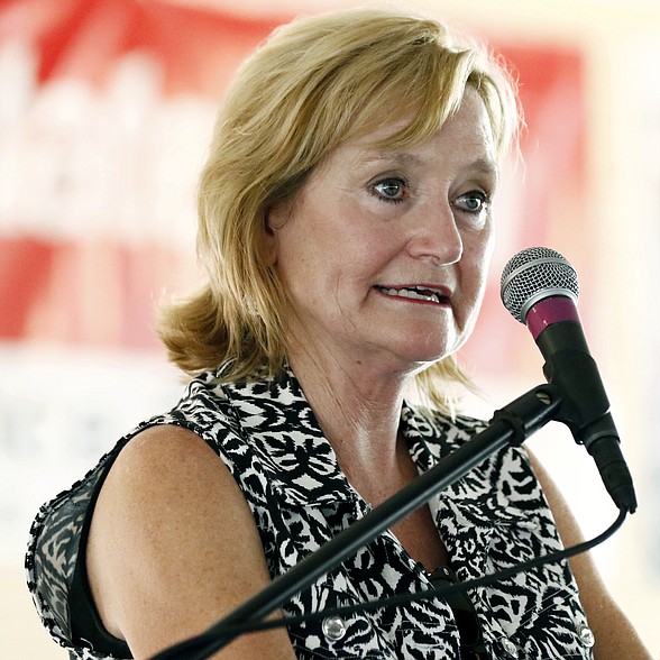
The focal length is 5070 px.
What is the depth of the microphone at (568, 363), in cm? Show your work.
Edge pixels: (549, 248), (619, 509)
Real size parallel to the image plane ≈ 17.1 cm
Size in pixels = √((619 - 549)² + (509 - 248)²) = 270 px
Depth = focal length × real size / size in pixels = 5070 × 17.1 / 270 = 321.1 cm
